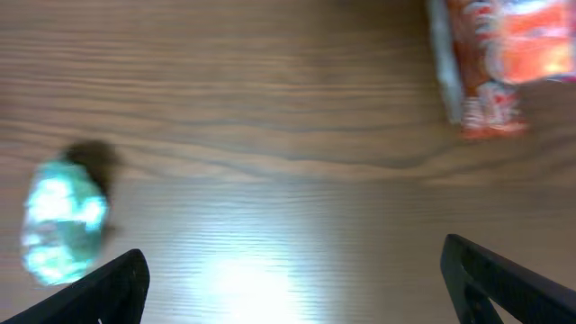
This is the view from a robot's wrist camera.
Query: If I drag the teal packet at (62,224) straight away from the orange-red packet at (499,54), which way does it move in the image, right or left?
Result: Left.
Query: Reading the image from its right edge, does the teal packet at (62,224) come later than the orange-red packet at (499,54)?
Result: Yes.
